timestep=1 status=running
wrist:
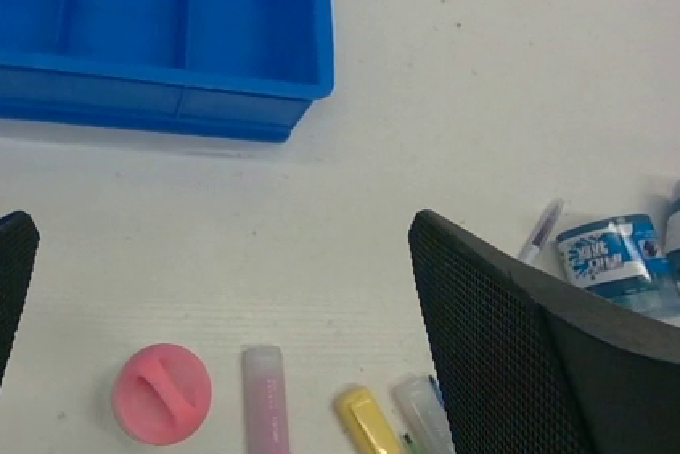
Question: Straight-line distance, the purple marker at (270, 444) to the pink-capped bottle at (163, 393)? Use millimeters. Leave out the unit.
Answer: 144

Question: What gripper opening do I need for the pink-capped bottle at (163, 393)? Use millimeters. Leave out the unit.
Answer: 43

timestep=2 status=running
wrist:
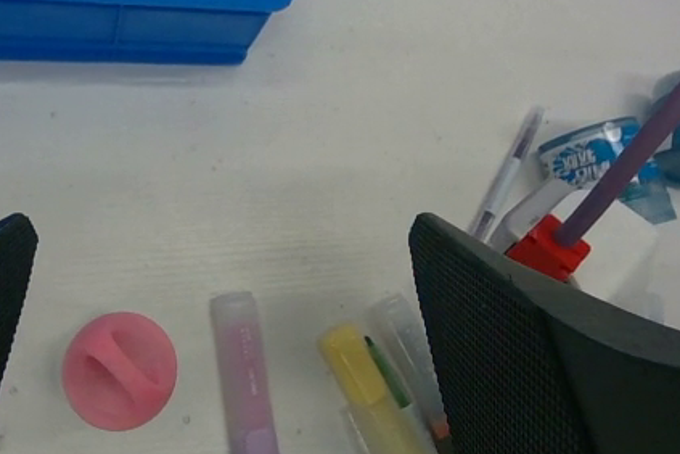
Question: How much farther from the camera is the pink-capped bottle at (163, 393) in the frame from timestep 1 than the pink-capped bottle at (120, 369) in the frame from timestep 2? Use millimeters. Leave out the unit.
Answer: 41

